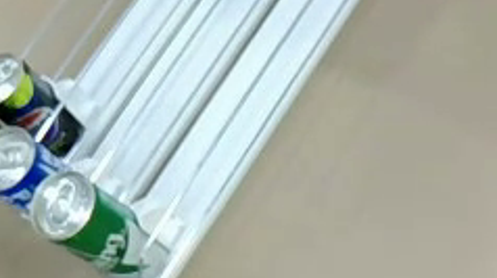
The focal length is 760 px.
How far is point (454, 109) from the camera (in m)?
0.595
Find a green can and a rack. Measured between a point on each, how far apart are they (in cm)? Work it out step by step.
Green can: at (76, 212), depth ≈ 51.4 cm
Rack: at (182, 95), depth ≈ 68.5 cm
Offset across the image ≈ 11.8 cm
Depth offset = 68.5 - 51.4 = 17.1 cm
Total distance = sqrt(offset across the image^2 + depth offset^2) = sqrt(11.8^2 + 17.1^2) = 20.8 cm
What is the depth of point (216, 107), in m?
0.665
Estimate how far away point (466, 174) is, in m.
0.572
